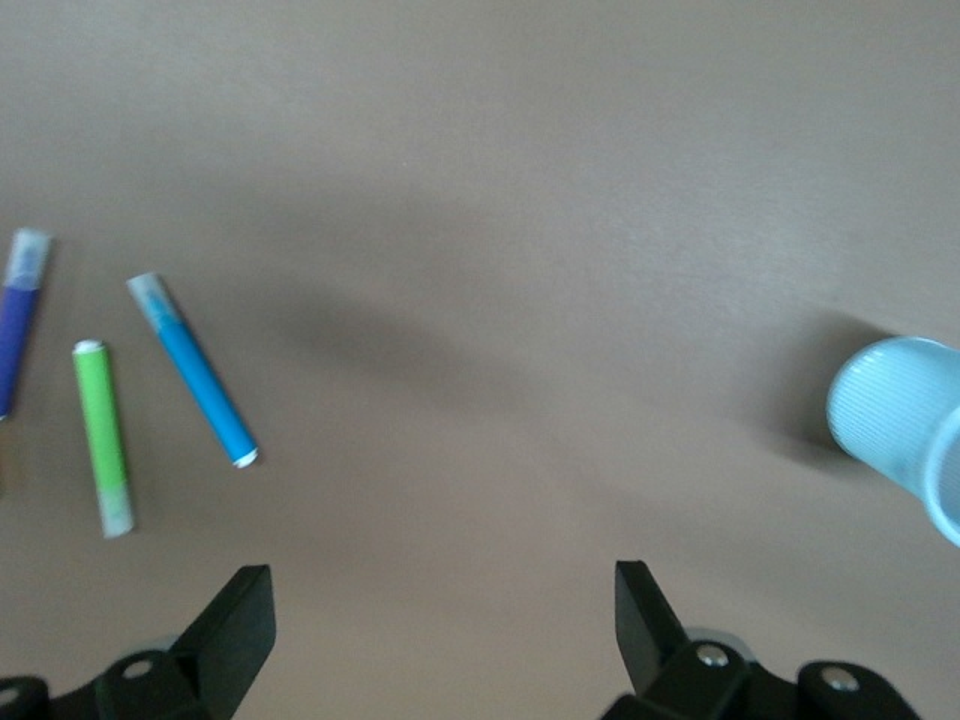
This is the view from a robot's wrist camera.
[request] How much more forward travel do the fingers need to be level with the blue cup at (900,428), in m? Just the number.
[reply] 0.118
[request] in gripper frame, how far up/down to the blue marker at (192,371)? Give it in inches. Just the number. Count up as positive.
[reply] 1.3
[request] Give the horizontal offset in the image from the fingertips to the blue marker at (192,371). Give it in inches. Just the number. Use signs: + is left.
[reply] 6.5
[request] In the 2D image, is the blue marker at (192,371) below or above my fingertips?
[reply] above
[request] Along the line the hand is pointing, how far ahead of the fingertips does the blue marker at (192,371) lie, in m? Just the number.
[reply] 0.196
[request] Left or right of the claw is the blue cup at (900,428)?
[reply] right
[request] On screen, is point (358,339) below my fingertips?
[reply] no
